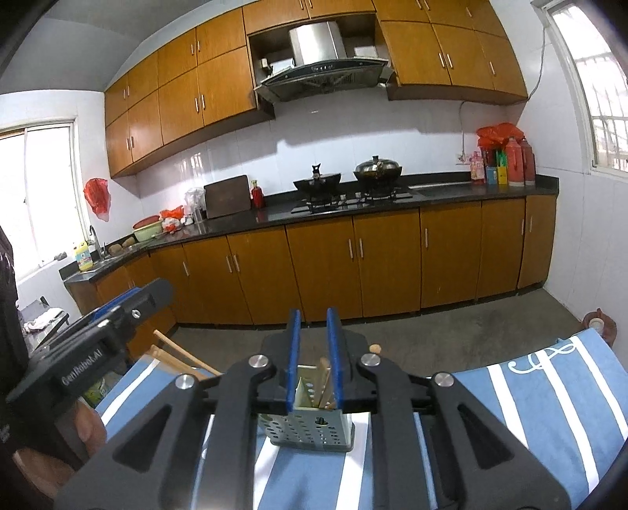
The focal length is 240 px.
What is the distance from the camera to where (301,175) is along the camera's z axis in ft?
5.954

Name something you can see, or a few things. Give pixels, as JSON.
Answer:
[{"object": "wooden handle", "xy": [323, 379]}]

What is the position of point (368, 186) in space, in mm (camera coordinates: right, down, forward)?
(359, -452, 1493)

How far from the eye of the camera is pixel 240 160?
183.2cm

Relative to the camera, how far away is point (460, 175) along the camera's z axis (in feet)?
5.251

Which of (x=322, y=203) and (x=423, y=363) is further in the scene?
(x=322, y=203)

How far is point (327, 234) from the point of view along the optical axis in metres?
1.354

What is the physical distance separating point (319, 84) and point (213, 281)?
5.107ft

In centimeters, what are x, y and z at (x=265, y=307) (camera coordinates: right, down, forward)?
(-32.3, 35.3, 159.6)

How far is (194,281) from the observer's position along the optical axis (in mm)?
1602

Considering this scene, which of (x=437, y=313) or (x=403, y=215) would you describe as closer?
(x=403, y=215)

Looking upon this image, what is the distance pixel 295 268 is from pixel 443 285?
37.36 inches

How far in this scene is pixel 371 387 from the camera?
0.070 m

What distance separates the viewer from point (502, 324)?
1.138 meters

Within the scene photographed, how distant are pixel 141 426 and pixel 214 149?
218.0 centimetres

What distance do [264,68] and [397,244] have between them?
164.7cm

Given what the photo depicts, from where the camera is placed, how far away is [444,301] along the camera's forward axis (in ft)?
4.638

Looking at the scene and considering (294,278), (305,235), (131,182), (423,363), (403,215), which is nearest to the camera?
(423,363)
